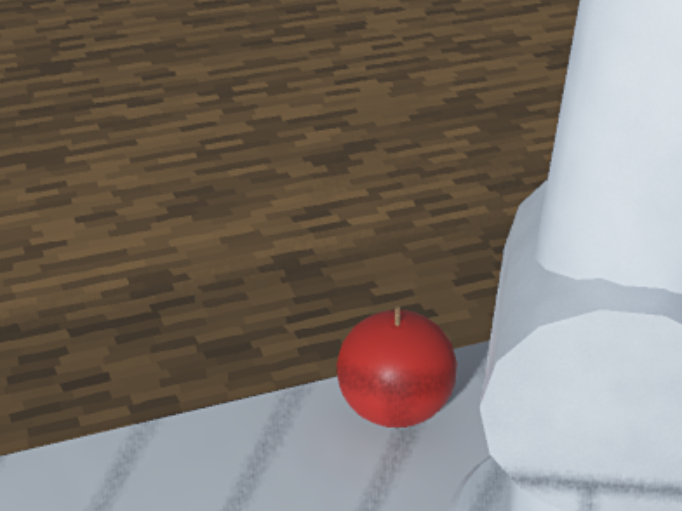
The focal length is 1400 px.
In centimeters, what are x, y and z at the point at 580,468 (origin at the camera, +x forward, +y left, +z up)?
(53.5, -9.2, -8.2)

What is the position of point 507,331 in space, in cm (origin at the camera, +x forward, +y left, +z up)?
(52.5, -6.2, -2.8)

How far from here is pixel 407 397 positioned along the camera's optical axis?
2.308 ft

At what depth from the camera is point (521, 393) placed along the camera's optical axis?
520 millimetres

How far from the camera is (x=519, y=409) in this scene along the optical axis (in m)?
0.524

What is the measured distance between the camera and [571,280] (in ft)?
1.697

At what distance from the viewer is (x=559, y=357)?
50.8 centimetres

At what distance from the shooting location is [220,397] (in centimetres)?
186.6

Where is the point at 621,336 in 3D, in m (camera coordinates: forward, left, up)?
(0.498, -0.101, -0.029)

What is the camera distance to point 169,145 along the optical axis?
2434mm

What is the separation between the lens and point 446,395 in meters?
0.718

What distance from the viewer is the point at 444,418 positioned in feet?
2.436
